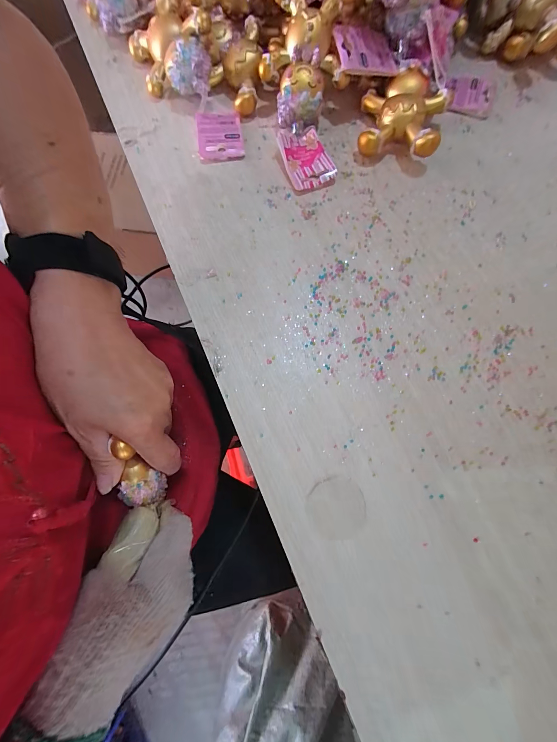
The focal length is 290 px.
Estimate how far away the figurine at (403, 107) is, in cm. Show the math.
Edge pixels: (360, 102), (449, 102)
Physical size ≈ 8.9 cm
Apparent size = 449 − 360 = 89 px
Distance from the camera = focal length × physical size ÷ apparent size = 290 × 8.9 ÷ 89 = 29.0 cm
